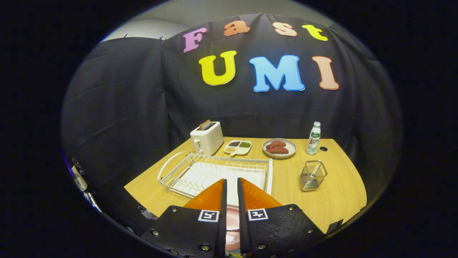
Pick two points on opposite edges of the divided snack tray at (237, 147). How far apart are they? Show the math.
True span ≈ 16.7 cm
Opposite edges: (223, 148), (250, 148)
Span in pixels = 250 - 223 = 27 px
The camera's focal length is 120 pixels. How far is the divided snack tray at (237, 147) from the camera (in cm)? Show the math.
Distance from the camera = focal length * true span / span in pixels = 120 * 16.7 / 27 = 74.2 cm
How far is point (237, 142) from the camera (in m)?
0.790
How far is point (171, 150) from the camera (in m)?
1.097
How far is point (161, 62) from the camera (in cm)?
81.5
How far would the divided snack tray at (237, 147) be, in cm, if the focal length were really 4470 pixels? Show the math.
Distance from the camera = focal length * true span / span in pixels = 4470 * 16.7 / 27 = 2764.8 cm
